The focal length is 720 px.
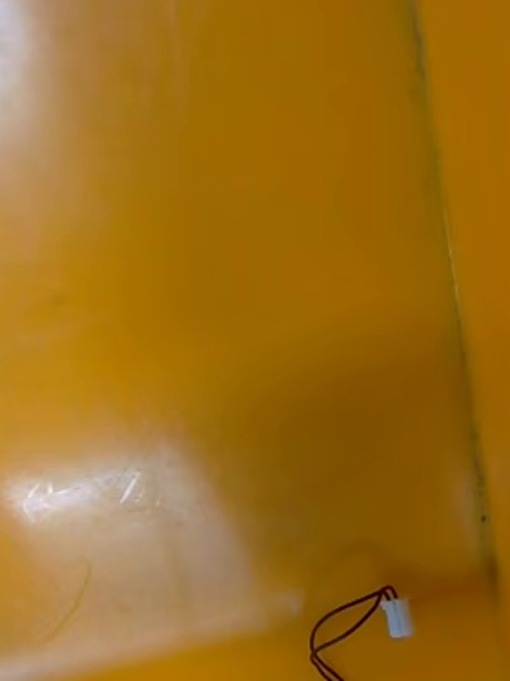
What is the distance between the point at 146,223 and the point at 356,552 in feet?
0.27

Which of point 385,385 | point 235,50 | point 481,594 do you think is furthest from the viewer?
point 481,594

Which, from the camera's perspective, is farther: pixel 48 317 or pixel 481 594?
pixel 481 594

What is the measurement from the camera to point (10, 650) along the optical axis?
15.7 centimetres

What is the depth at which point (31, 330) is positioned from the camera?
0.411ft

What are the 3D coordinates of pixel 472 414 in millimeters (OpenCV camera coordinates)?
(43, 15, 138)

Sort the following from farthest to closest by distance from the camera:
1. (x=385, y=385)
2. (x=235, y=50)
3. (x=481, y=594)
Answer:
(x=481, y=594)
(x=385, y=385)
(x=235, y=50)

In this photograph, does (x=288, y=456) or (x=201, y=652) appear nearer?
(x=288, y=456)

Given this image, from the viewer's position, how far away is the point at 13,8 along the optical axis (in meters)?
0.10

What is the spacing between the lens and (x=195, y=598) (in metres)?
0.15

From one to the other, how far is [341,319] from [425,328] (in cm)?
1.6

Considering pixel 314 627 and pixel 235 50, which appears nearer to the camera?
pixel 235 50

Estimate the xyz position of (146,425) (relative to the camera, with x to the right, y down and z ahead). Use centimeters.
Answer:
(-2.0, 1.6, 13.4)

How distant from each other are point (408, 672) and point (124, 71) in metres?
0.15

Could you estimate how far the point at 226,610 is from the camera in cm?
15.6

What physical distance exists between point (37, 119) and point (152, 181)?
1.9 cm

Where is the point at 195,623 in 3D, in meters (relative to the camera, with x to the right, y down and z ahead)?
(-0.013, 0.063, 0.157)

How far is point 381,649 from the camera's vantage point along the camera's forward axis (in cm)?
16.4

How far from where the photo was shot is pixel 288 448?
139mm

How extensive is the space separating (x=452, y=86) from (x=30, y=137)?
63mm

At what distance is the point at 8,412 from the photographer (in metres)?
0.13

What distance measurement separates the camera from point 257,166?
0.381ft

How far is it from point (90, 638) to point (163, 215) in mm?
97
